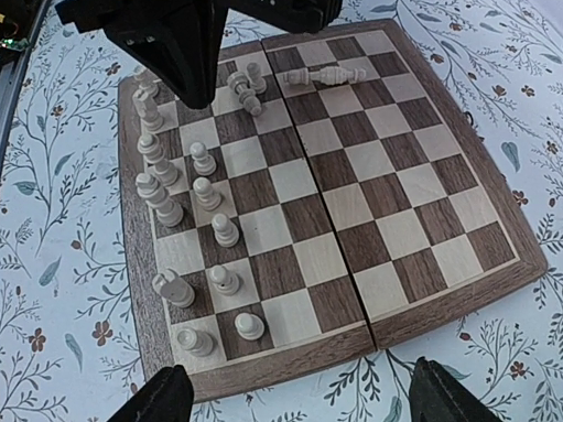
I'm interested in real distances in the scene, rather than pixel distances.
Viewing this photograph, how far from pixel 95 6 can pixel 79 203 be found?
19.4cm

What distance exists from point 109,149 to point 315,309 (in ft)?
0.763

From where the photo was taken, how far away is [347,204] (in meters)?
0.254

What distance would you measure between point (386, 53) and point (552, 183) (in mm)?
197

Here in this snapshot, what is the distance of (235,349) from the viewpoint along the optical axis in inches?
8.53

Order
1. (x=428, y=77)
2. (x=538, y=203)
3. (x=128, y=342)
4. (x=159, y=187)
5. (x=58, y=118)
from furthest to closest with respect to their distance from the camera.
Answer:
1. (x=58, y=118)
2. (x=428, y=77)
3. (x=538, y=203)
4. (x=128, y=342)
5. (x=159, y=187)

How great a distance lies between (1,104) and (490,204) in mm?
528

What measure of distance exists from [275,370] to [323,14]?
0.624 ft

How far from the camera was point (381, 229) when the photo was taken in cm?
24.5

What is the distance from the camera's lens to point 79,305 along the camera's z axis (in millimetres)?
257

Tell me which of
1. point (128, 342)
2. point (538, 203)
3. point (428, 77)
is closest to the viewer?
point (128, 342)

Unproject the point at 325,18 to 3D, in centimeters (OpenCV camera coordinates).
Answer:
(1.8, -7.9, 14.0)

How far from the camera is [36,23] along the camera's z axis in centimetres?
43.0

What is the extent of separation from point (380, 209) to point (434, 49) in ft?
0.736

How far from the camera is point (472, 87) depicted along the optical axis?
0.330 meters

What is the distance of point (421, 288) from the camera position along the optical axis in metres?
0.226

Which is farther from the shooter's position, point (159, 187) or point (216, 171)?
point (216, 171)

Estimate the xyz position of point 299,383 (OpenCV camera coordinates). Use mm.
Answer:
(11, 113, 228)

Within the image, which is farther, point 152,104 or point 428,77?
point 428,77

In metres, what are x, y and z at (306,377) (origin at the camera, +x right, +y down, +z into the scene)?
(0.016, 0.109, 0.230)

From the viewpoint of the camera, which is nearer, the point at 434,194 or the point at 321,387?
the point at 321,387

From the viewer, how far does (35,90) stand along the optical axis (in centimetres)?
36.5

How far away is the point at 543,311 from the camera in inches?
9.18
